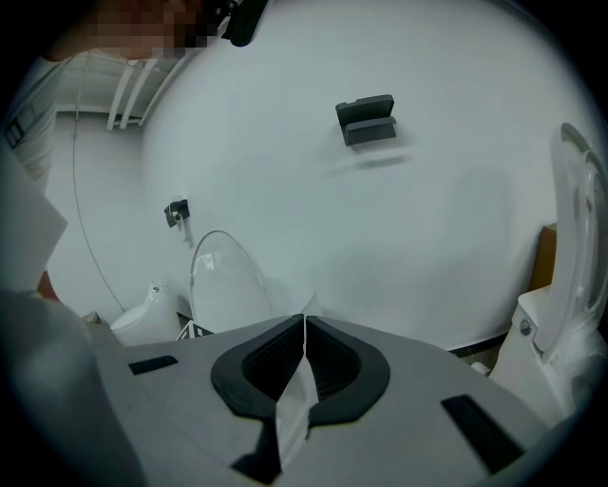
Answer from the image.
How far into the scene is point [432, 294], counting from the camera? Tell me briefly. About 423 mm from the camera.
How far into the scene is point [408, 322], counting from the camera? Tell me briefly. About 477 mm from the camera.
How far into the scene is point [409, 275], counting from the camera? Tell me briefly. About 441 mm from the camera.
How far into the scene is point [362, 236], counting from the camera? Tell me briefly. About 469 mm from the camera.
How far into the scene is point [411, 318], counting from the camera? Tell me briefly. About 469 mm from the camera.
How far into the scene is point [293, 173], counting from the camera? Tell me briefly. About 490 mm from the camera.
